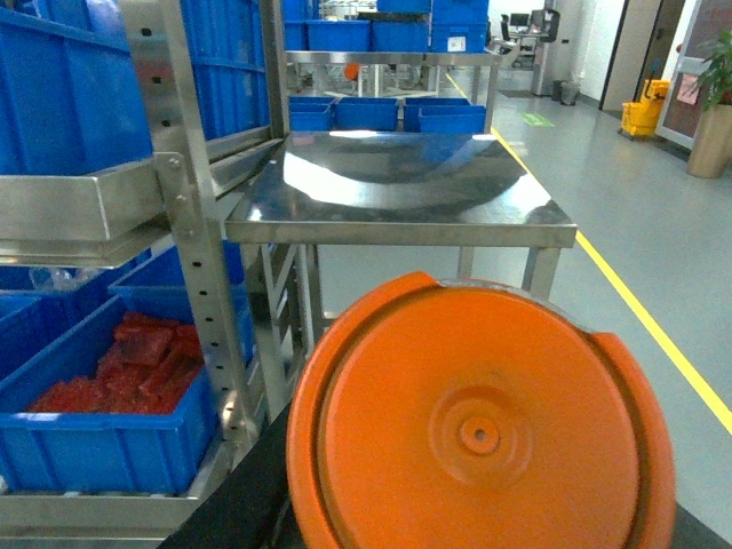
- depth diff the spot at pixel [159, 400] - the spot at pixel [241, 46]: -14.8 centimeters
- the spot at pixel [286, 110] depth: 117.5 centimeters
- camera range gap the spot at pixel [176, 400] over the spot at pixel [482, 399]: 84.0 centimeters
